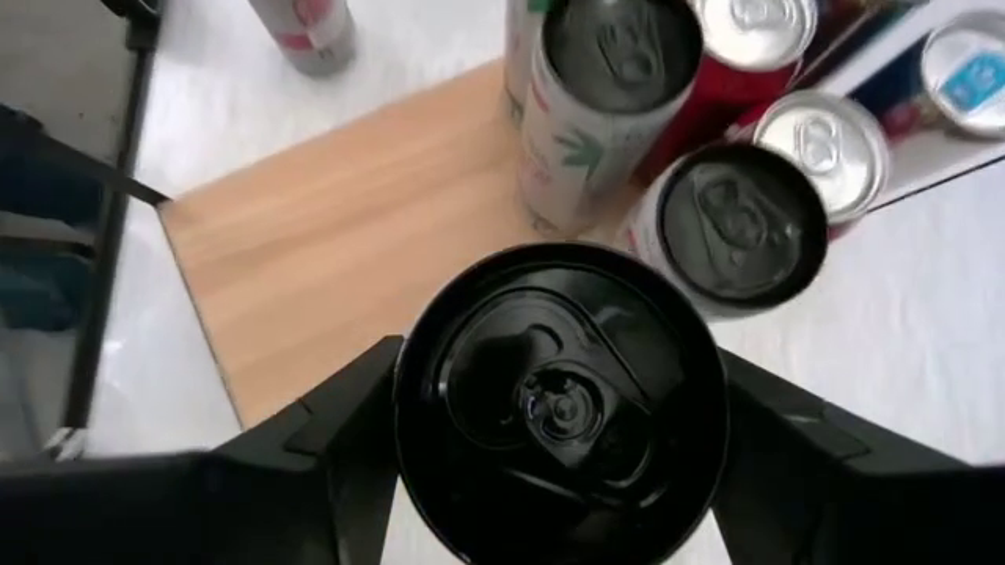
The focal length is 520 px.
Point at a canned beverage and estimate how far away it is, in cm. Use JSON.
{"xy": [619, 46], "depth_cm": 17.3}
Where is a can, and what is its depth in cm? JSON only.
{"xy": [724, 228], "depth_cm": 16.3}
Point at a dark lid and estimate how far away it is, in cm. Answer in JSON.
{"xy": [559, 390], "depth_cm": 9.5}
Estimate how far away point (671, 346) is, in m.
0.095
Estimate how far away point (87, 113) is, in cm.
126.6
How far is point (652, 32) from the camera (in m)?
0.174
